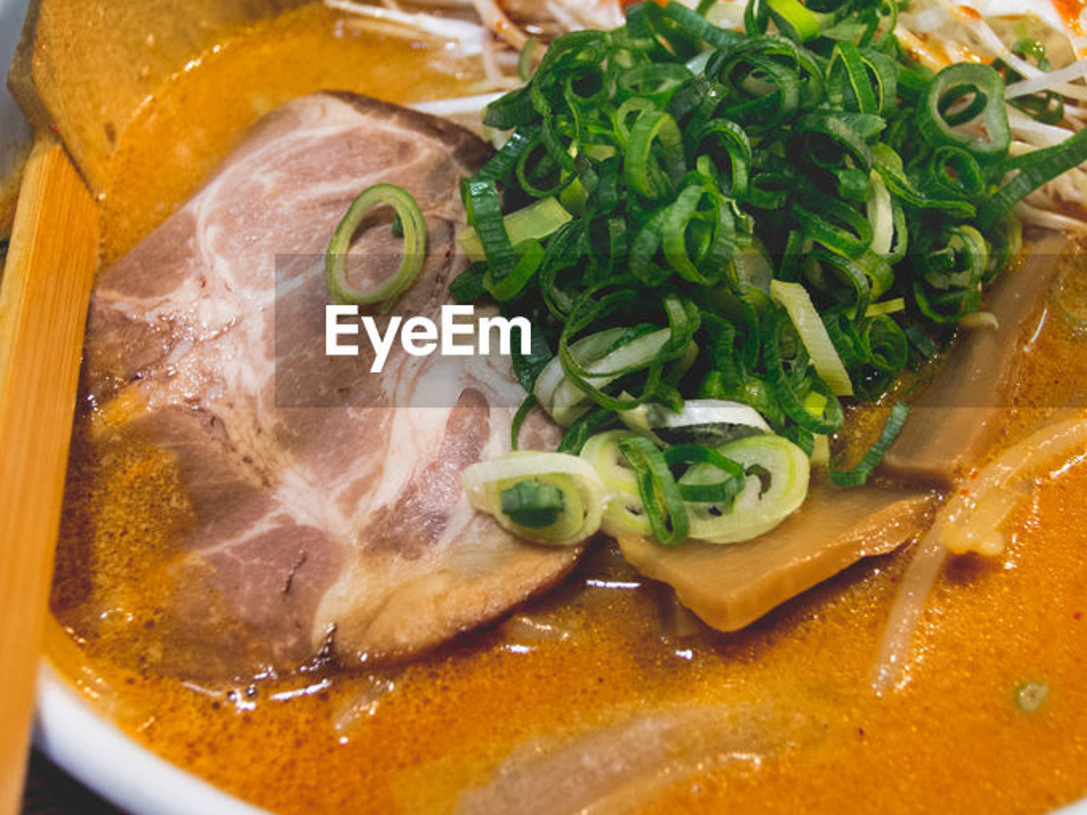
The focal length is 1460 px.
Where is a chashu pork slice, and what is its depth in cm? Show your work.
Location: (304, 413)
Opposite edges: (275, 109), (346, 662)
Apparent size = √((346 - 275)² + (662 - 109)²) = 558 px
Real size ≈ 7.3 cm
Distance from the camera = focal length · real size / apparent size = 1460 · 7.3 / 558 = 19.1 cm
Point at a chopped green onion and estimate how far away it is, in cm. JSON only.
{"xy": [747, 222], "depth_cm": 18.6}
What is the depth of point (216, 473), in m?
0.189
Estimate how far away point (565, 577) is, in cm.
17.9
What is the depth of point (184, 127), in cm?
24.1
